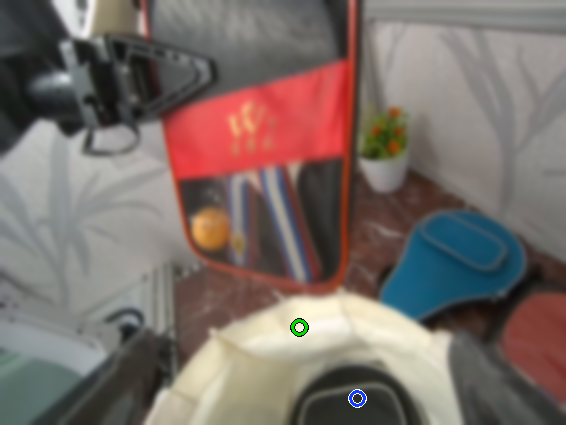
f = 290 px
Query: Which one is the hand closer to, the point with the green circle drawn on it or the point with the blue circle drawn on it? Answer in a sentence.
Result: Of the point with the green circle drawn on it and the point with the blue circle drawn on it, the fingers are closer to the point with the green circle drawn on it.
